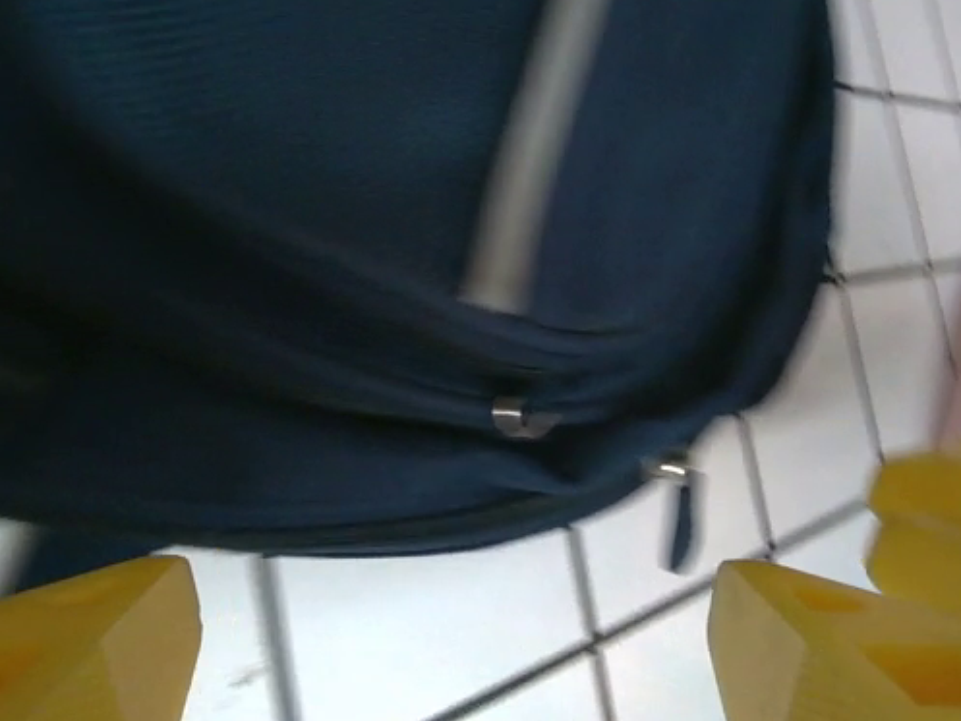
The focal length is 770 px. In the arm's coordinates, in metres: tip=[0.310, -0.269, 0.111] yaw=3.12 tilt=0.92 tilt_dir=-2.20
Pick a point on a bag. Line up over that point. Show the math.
Bag: at (300, 200)
Where the gripper would land: (243, 564)
Offset right in the picture ≈ -0.010 m (measured parallel to the ground, though from here the point appears right of the landing spot)
Offset up in the picture ≈ 0.060 m
Picture right, in the arm's axes = (cos(yaw), sin(yaw)) = (cos(3.12), sin(3.12)) = (-1.000, 0.022)
Picture up, in the arm's axes = (-sin(yaw), cos(yaw)) = (-0.022, -1.000)
Move = offset right × picture right + offset up × picture up = -0.010 × (-1.000, 0.022) + 0.060 × (-0.022, -1.000) = (0.009, -0.060) m
Goal = tip + move = (0.310, -0.269) + (0.009, -0.060) = (0.319, -0.329) m
Length of the move = √(0.009² + (-0.060)²) = 0.061 m
Lined up to begin with (within 0.02 m)? 0.061 ≥ 0.02, so no
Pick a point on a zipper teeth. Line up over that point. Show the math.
Zipper teeth: at (497, 283)
Where the gripper would land: (243, 564)
Offset right in the picture ≈ 0.030 m
Offset up in the picture ≈ 0.052 m
Picture right, in the arm's axes = (cos(yaw), sin(yaw)) = (cos(3.12), sin(3.12)) = (-1.000, 0.022)
Picture up, in the arm's axes = (-sin(yaw), cos(yaw)) = (-0.022, -1.000)
Move = offset right × picture right + offset up × picture up = 0.030 × (-1.000, 0.022) + 0.052 × (-0.022, -1.000) = (-0.031, -0.051) m
Goal = tip + move = (0.310, -0.269) + (-0.031, -0.051) = (0.279, -0.320) m
Length of the move = √((-0.031)² + (-0.051)²) = 0.060 m
Lined up to begin with (within 0.02 m)? 0.060 ≥ 0.02, so no
